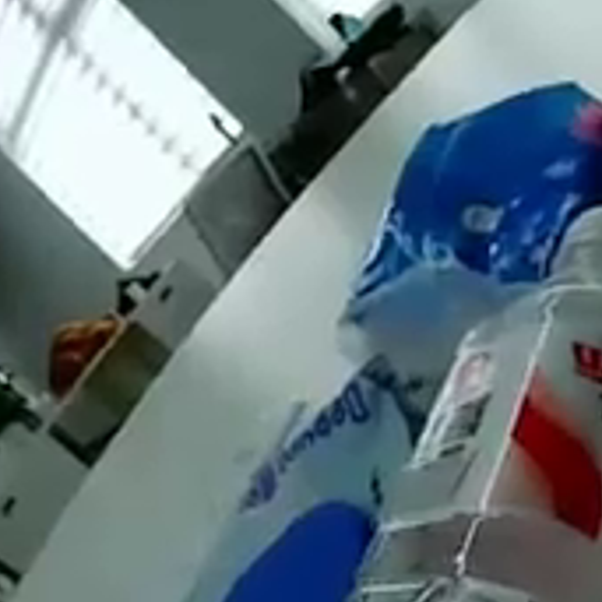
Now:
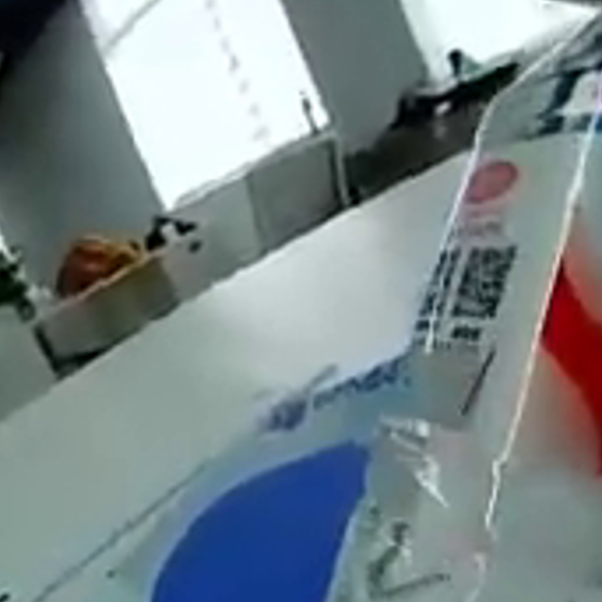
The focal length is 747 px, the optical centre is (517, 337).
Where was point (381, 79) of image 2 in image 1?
[276, 69]
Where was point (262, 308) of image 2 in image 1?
[230, 351]
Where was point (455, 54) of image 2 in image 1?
[336, 18]
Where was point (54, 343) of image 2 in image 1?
[72, 434]
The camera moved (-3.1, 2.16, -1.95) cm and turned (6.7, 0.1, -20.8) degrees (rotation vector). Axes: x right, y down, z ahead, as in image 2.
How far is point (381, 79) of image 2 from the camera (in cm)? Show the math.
Same point in image 1: (276, 69)
Lens distortion: too large to triangulate
Depth ≈ 324.1 cm
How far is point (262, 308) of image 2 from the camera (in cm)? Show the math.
Same point in image 1: (230, 351)
Lens distortion: too large to triangulate
Depth ≈ 73.3 cm
